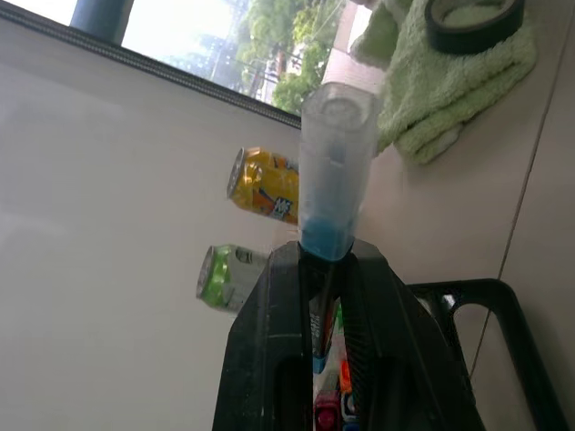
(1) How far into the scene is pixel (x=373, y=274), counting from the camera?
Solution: 0.074 m.
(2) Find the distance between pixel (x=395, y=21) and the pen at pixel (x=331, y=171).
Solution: 0.265 m.
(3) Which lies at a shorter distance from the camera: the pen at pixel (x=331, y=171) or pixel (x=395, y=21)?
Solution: The pen at pixel (x=331, y=171).
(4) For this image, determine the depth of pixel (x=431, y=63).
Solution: 0.205 m.
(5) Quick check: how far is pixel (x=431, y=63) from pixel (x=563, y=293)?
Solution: 0.139 m.
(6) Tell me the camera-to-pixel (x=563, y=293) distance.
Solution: 0.130 m.
